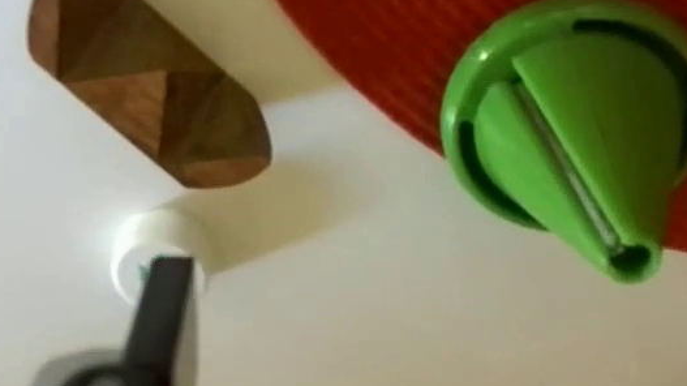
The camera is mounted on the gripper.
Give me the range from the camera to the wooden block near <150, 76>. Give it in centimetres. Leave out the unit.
24.0
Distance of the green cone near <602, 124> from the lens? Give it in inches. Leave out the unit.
8.8
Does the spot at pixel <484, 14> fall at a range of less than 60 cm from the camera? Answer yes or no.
Yes.
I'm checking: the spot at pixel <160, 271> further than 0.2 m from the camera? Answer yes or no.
No.
